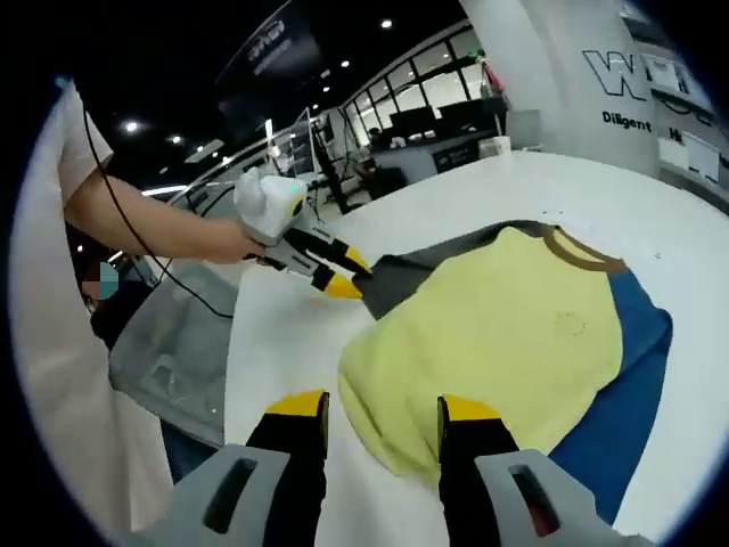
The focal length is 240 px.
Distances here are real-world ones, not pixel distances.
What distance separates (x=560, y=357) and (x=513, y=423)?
0.074 meters

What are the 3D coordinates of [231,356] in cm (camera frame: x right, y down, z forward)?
(-23.5, 11.3, 32.3)

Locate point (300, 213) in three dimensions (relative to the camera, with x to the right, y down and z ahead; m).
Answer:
(-0.096, -0.088, 0.275)

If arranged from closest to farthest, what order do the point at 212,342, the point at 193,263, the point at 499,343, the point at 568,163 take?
the point at 499,343 → the point at 212,342 → the point at 193,263 → the point at 568,163

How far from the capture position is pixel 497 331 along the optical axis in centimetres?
20.7

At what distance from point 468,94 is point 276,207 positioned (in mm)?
3932

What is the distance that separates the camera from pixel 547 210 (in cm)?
35.4

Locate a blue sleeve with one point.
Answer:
[632,377]

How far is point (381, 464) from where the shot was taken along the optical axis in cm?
14.7

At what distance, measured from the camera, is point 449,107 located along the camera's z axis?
2782 millimetres

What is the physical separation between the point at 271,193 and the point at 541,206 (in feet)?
1.499

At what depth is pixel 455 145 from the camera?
6.409ft

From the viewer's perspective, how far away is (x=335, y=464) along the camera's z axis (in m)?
0.155

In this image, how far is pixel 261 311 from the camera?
15.77 inches

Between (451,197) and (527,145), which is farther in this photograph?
(527,145)

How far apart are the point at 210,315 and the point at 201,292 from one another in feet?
0.227

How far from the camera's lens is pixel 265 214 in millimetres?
230

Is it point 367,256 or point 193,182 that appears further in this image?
point 193,182
